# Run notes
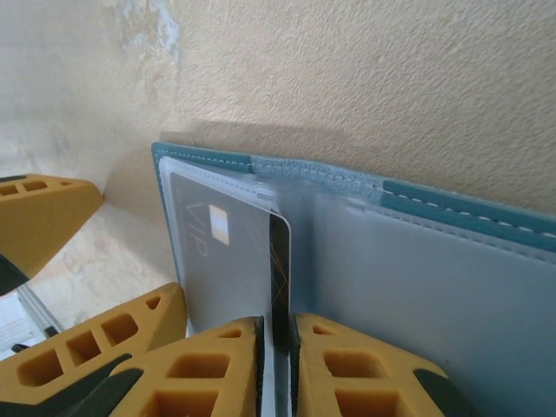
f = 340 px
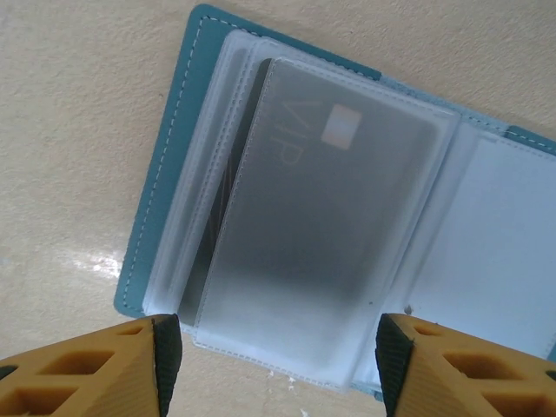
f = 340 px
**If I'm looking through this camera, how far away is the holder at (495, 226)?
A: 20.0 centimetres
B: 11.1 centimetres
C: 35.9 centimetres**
B: 11.1 centimetres

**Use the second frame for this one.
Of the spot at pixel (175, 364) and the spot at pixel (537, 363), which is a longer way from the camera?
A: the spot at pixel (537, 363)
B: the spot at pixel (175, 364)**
B: the spot at pixel (175, 364)

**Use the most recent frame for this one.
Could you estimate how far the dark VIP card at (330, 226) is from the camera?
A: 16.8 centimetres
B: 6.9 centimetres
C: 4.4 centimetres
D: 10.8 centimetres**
D: 10.8 centimetres

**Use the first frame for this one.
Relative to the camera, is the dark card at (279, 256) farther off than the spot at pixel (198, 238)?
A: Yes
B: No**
B: No

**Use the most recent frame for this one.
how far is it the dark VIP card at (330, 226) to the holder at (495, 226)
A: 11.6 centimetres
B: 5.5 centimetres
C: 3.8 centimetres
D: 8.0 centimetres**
B: 5.5 centimetres

